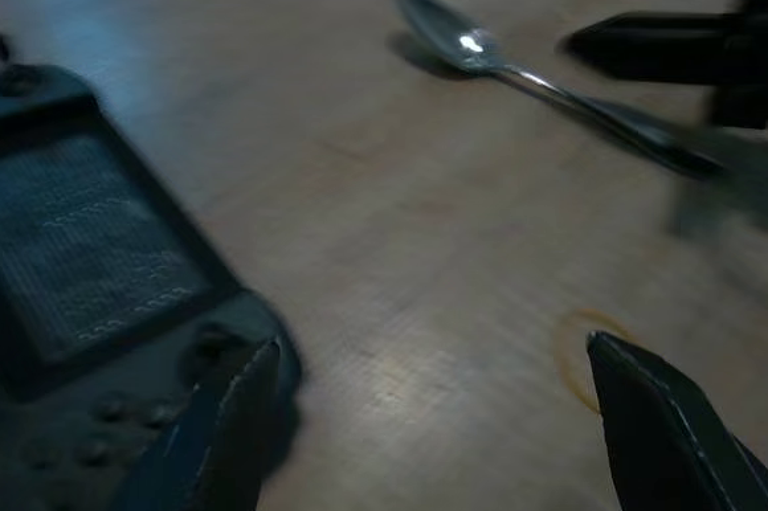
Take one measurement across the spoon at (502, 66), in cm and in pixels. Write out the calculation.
Physical span: about 18.0 cm
Opposite edges: (397, 5), (690, 175)
Span in the image = sqrt((690 - 397)^2 + (175 - 5)^2) = 339 px
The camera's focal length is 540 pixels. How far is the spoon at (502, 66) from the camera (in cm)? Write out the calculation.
Distance = focal length * physical span / span in the image = 540 * 18.0 / 339 = 28.7 cm
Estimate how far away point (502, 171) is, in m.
0.248
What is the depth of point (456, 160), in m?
0.250
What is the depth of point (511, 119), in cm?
27.0
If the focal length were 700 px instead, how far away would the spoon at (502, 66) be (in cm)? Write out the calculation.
Distance = focal length * physical span / span in the image = 700 * 18.0 / 339 = 37.2 cm
